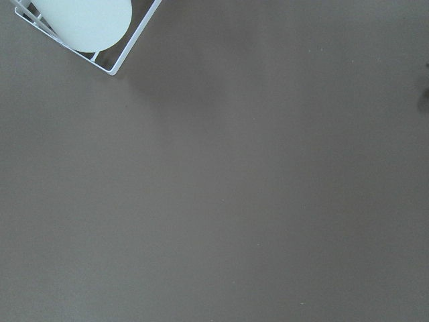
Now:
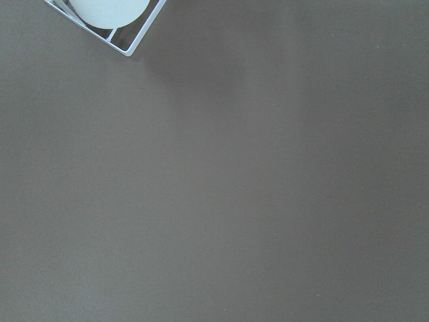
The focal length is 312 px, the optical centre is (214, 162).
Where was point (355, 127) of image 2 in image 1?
[334, 140]
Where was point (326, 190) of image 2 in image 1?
[307, 201]
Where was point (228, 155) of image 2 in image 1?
[211, 169]
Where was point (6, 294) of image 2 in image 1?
out of view
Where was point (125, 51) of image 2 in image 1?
[109, 70]
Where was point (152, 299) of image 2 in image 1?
[139, 313]
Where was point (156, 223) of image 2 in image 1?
[142, 238]
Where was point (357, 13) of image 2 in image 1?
[332, 30]
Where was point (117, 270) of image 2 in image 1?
[104, 285]
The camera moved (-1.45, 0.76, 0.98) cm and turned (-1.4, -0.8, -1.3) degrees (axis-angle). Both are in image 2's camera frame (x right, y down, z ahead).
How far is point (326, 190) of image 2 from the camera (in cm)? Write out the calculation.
In image 1: (307, 201)
Lens distortion: small
With the camera's turn undone = (307, 201) rotated by (1.4, 0.8, 1.3) degrees = (311, 196)
Disparity in x = 311 - 326 = -15 px
Pixels from centre = 311 - 214 = 97 px
Depth = (focal length * move right - pixels from centre * move ahead) / disparity = (312 * (-1.45) - 97 * 0.98) / (-15) = (-452.4 - 95.06) / (-15) = -547.46 / (-15) = 36.5 cm
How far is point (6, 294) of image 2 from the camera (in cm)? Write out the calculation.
In image 1: out of view, so can't triangulate
Depth: about 37.0 cm
